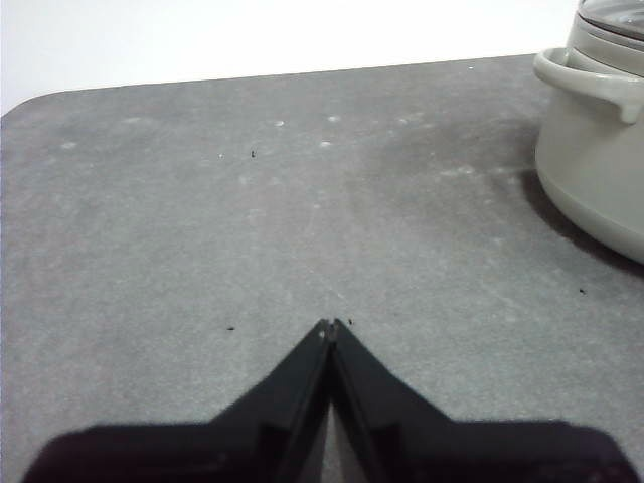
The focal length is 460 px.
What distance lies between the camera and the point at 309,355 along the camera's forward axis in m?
0.10

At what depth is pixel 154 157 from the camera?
1.568 feet

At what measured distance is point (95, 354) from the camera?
0.26 metres

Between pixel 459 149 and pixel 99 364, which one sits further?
pixel 459 149

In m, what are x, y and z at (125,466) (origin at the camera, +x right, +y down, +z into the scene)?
(-0.023, 0.025, 0.052)

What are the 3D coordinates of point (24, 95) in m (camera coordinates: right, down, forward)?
(-0.462, -0.223, 0.694)

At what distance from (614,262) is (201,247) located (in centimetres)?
28.8

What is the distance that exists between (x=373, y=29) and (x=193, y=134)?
0.34m

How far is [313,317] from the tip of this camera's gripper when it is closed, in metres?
0.16

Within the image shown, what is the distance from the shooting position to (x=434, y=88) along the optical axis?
611 mm

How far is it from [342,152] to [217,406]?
0.980 ft

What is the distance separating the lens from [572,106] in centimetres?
29.3

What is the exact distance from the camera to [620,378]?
9.16 inches

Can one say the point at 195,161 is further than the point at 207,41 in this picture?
No

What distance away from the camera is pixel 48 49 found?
0.66 meters

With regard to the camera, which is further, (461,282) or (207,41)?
(207,41)

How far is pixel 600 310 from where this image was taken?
0.27 m

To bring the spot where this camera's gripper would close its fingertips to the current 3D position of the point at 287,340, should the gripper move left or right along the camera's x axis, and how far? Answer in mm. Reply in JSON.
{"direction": "left", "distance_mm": 26}

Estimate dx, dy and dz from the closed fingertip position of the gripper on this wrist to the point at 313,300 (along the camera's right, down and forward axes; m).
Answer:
(-0.011, 0.008, 0.168)

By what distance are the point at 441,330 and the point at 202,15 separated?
0.60 meters

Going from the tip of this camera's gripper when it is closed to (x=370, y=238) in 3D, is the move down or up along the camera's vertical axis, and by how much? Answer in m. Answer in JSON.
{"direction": "up", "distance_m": 0.032}

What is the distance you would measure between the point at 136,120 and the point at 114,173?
0.15 m

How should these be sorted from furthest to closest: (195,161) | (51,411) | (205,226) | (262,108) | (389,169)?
(262,108), (195,161), (389,169), (205,226), (51,411)

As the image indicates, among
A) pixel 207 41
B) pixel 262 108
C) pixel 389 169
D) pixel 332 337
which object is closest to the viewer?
pixel 332 337

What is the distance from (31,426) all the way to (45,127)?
459 millimetres

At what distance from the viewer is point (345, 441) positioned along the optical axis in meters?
0.10

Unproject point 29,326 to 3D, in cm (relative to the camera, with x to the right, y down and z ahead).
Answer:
(-18.6, 5.2, 28.5)
